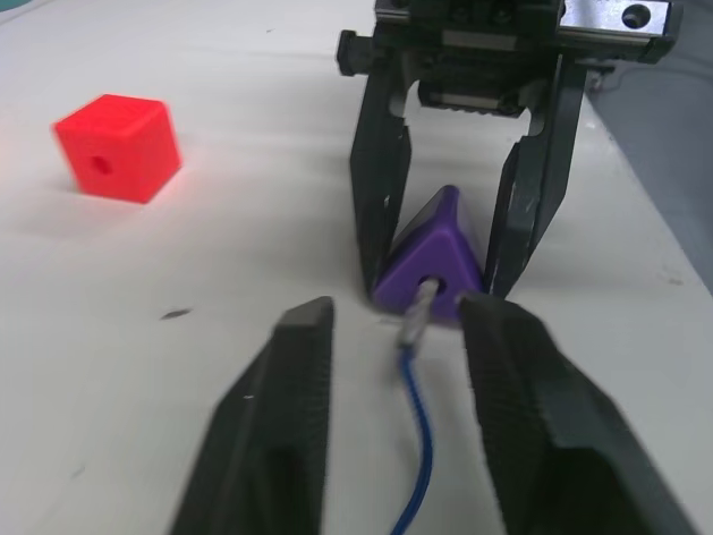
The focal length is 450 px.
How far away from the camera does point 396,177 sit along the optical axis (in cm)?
13.1

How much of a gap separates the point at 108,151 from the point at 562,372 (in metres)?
0.155

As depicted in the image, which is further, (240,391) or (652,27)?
(652,27)

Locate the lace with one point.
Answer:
(426,453)

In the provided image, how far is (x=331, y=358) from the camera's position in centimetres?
9.0

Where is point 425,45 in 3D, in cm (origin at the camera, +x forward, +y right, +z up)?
(13.0, 2.0, 6.5)

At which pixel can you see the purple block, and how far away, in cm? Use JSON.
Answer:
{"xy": [431, 251], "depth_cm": 12.2}

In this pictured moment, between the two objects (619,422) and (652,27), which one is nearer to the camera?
(619,422)

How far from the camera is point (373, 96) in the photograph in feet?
0.433

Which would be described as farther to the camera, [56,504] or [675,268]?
[675,268]

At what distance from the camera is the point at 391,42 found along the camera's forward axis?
0.131m

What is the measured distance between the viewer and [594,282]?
148mm

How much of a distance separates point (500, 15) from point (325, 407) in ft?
0.344

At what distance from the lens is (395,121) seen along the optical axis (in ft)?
0.427

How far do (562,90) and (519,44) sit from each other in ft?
0.056

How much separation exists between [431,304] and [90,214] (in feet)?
0.421

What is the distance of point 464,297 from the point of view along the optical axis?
94mm

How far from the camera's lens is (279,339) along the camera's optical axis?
0.078 metres

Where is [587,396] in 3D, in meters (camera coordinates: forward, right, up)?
(0.066, 0.034, -0.019)
